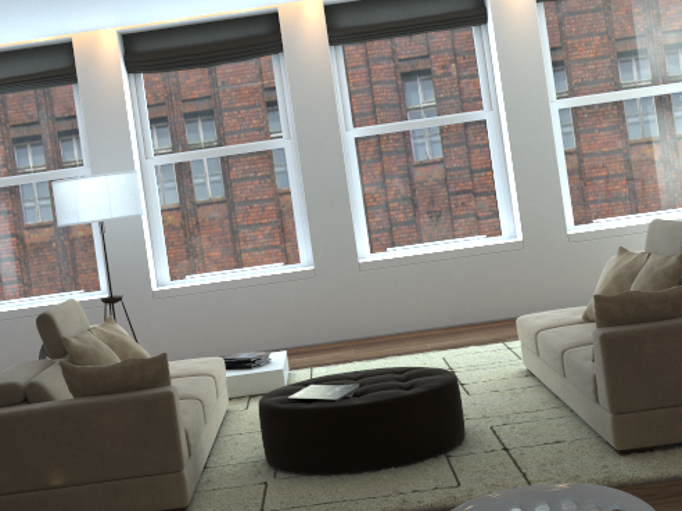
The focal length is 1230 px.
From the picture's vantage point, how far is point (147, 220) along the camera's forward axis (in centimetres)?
1109

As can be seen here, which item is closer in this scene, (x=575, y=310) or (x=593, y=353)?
(x=593, y=353)

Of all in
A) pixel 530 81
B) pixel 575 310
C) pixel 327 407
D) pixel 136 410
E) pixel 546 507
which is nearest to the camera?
pixel 546 507

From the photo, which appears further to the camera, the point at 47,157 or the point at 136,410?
the point at 47,157

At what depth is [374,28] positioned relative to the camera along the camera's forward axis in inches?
430

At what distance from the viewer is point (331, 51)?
1106 cm

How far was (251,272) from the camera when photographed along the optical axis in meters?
11.2

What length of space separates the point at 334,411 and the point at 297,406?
23 cm

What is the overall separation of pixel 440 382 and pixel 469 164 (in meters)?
5.16

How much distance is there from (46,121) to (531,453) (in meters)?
6.63

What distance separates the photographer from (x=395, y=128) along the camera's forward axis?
36.4 ft

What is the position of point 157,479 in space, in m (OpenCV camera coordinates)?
(-0.84, 1.03, 5.66)

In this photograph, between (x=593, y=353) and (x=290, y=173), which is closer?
(x=593, y=353)

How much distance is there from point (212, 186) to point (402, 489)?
5.94 meters

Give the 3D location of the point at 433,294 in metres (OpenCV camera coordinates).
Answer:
(0.81, 0.34, 10.89)

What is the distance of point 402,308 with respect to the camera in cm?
1088

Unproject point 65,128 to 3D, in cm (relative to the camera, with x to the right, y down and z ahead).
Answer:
(-252, -117, 1110)

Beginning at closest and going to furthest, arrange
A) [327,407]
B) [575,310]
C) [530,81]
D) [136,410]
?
[136,410] < [327,407] < [575,310] < [530,81]

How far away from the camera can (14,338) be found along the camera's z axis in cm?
1084

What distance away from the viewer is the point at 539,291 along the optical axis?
35.8 feet

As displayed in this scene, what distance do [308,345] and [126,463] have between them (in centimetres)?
530

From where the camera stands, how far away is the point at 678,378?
5.67 metres

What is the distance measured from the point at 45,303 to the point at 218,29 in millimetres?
2926
